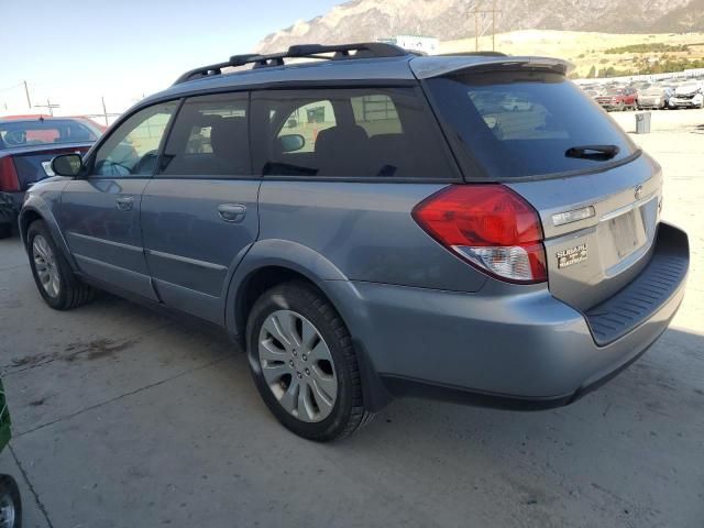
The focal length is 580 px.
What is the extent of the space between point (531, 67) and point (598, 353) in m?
1.32

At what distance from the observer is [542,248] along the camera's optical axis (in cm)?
206

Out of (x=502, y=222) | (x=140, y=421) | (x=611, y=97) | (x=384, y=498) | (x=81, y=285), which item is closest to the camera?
(x=502, y=222)

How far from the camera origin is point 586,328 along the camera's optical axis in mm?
2100

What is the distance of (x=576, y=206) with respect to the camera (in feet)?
7.11

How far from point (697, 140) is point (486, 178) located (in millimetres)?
15791

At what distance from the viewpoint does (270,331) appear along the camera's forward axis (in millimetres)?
2850

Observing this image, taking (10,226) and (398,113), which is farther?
(10,226)

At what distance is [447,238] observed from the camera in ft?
6.97

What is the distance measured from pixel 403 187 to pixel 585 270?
2.53 feet

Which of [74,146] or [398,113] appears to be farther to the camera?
[74,146]

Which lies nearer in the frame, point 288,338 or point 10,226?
point 288,338

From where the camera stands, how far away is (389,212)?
2.26 meters

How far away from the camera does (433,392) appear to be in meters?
2.31

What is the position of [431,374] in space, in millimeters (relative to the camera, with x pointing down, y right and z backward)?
(435, 314, -2275)

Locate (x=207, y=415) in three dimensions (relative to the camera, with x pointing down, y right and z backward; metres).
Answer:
(0.82, -0.78, -3.13)

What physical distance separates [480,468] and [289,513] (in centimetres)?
87

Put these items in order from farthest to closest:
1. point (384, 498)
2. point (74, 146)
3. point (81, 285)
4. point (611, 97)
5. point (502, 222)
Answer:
point (611, 97), point (74, 146), point (81, 285), point (384, 498), point (502, 222)

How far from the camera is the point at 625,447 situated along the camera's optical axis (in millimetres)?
2689

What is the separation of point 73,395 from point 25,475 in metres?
0.76

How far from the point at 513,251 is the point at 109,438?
223 centimetres

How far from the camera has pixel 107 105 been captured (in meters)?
27.9

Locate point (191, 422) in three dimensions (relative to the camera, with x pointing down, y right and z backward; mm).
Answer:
(842, -848, -3062)
